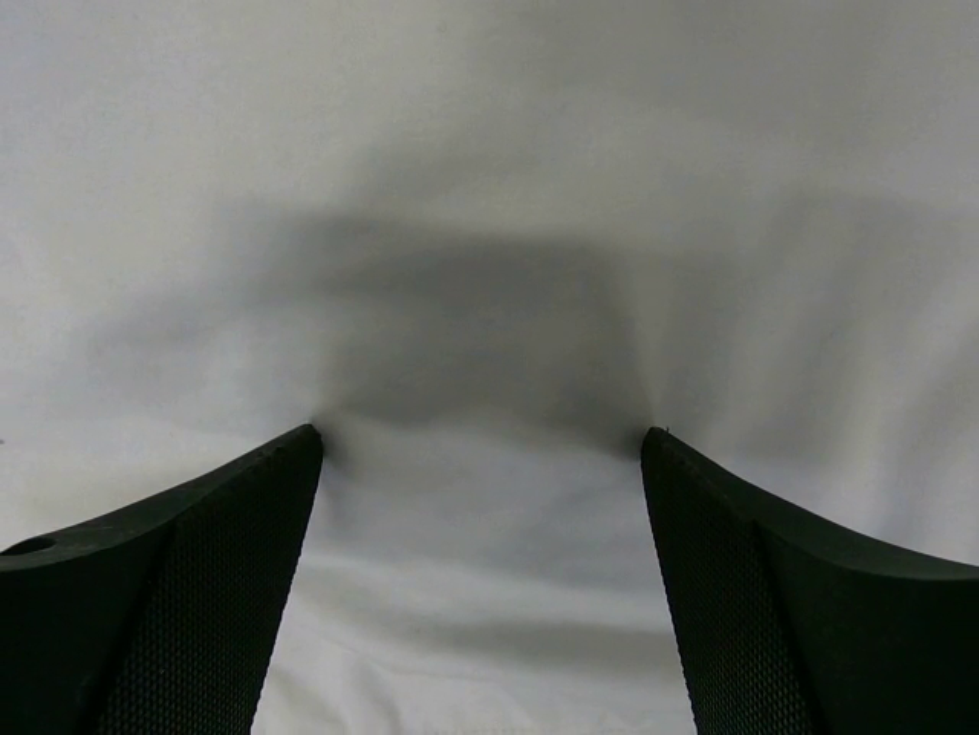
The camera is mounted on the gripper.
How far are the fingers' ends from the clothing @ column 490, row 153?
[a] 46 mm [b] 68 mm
b
